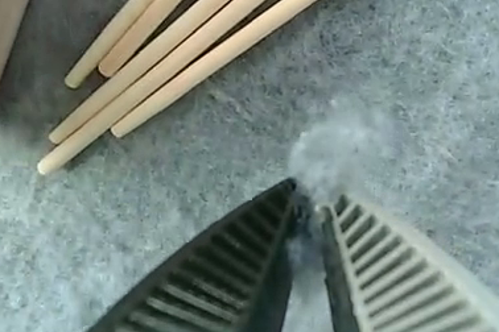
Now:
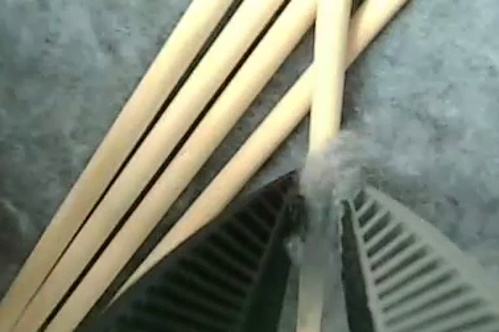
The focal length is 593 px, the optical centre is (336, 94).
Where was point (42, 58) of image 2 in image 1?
out of view
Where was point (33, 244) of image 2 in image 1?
out of view
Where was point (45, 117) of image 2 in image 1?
out of view
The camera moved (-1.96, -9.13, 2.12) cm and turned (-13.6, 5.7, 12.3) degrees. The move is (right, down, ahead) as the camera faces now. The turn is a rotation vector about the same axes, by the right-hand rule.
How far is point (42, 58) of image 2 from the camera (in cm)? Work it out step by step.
Match in image 1: out of view, so can't triangulate
Estimated depth ≈ 11.2 cm
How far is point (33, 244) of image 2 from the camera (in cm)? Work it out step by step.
Match in image 1: out of view, so can't triangulate
Estimated depth ≈ 13.3 cm
